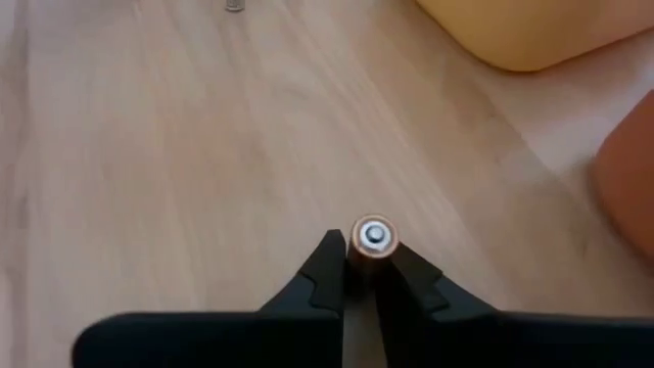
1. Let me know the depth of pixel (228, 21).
Approx. 15.9 centimetres
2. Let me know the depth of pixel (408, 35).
Approx. 16.5 centimetres
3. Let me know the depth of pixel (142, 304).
Approx. 9.5 centimetres
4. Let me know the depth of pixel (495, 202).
Approx. 12.2 centimetres
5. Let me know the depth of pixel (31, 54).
Approx. 13.8 centimetres
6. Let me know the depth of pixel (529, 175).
Approx. 12.9 centimetres
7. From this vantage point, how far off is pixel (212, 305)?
Approx. 9.6 centimetres
